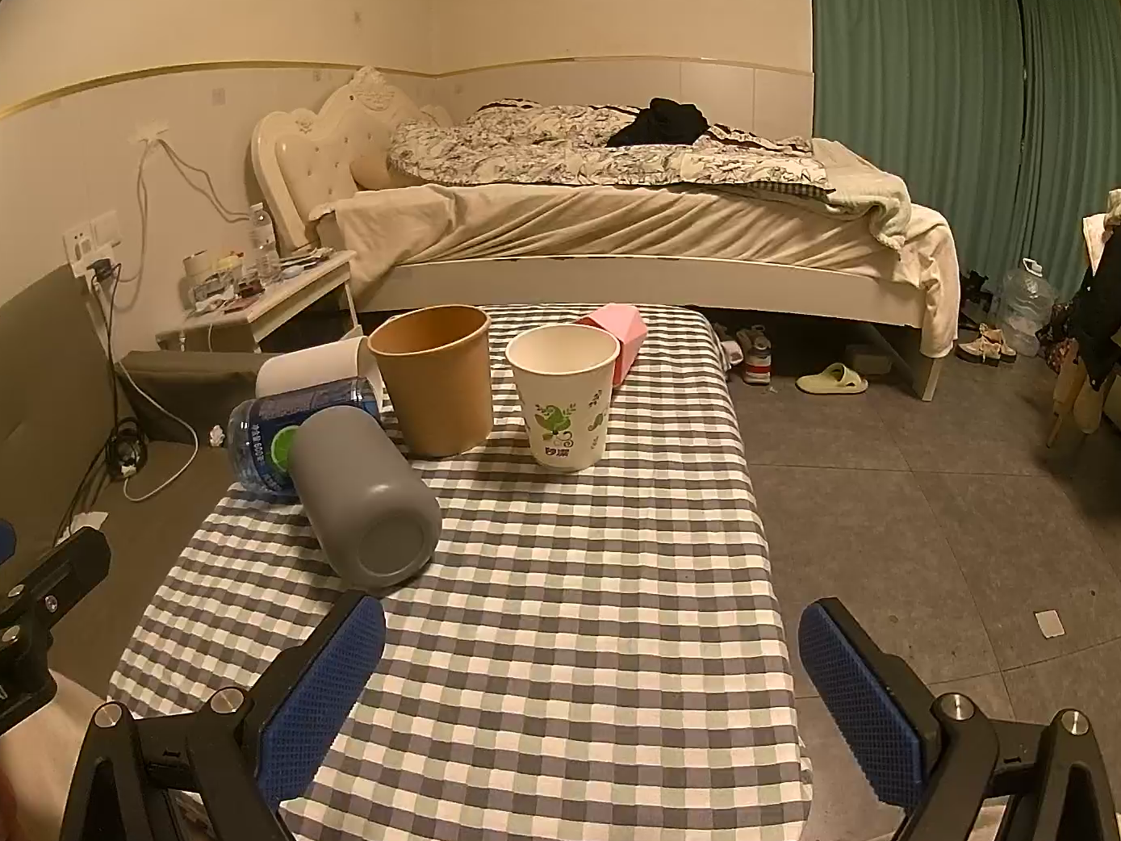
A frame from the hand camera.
- Estimate how far from the lens the white cup @ (312, 370) is.
- 34.3cm or so.
- the depth at the bed @ (636, 226)?
- I'd estimate 119.9cm.
- How wide does the brown paper cup @ (437, 378) measure?
- roughly 7.4cm
- Is the grey cup @ (365, 495) or is the brown paper cup @ (437, 378) the farther one from the camera?
- The brown paper cup is further.
- Is the blue bottle @ (271, 436) or is the checkered table @ (586, 676) the farther one from the camera?
- The blue bottle is further away.
